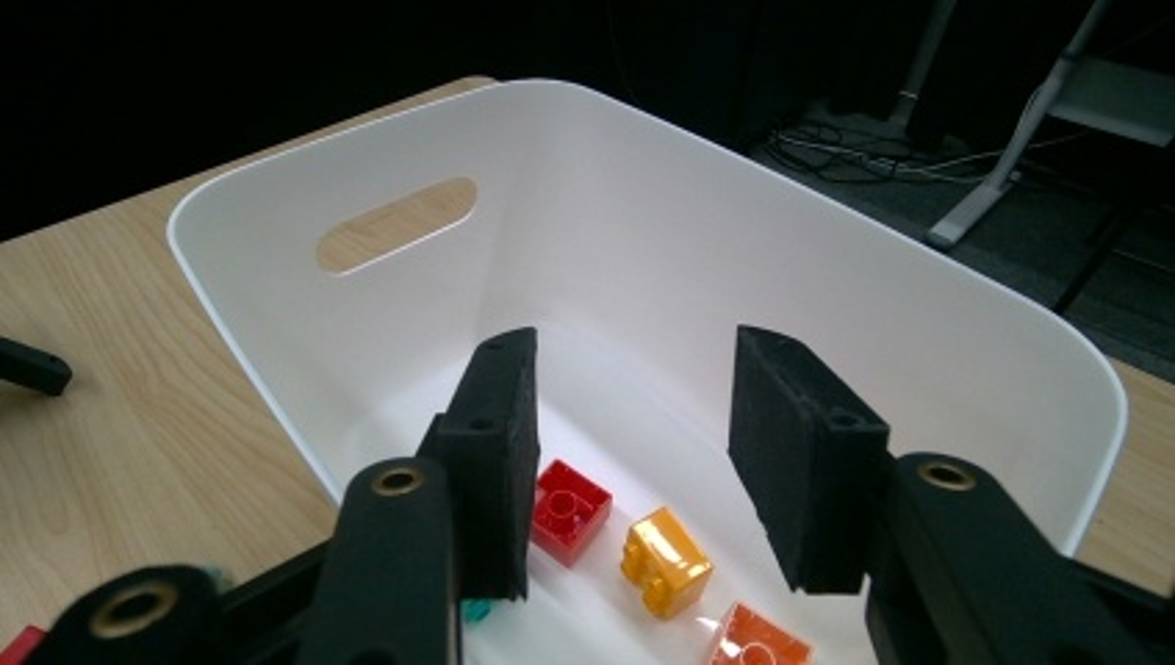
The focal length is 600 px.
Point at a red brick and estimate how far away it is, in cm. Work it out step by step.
Location: (572, 508)
Edges: (540, 546), (586, 477)
Apparent span = √((586 − 540)² + (546 − 477)²) = 83 px
Physical span ≈ 3.5 cm
Depth = focal length × physical span ÷ apparent span = 600 × 3.5 ÷ 83 = 25.3 cm
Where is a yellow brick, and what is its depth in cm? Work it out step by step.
Location: (666, 558)
Edges: (633, 524), (691, 602)
Apparent span = √((691 − 633)² + (602 − 524)²) = 97 px
Physical span ≈ 3.9 cm
Depth = focal length × physical span ÷ apparent span = 600 × 3.9 ÷ 97 = 24.1 cm
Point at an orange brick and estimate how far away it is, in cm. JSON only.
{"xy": [755, 638], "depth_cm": 22.6}
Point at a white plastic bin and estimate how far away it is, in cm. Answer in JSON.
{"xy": [857, 292], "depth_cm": 21.6}
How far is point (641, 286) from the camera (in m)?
0.303
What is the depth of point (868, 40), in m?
1.877
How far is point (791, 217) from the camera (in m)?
0.224
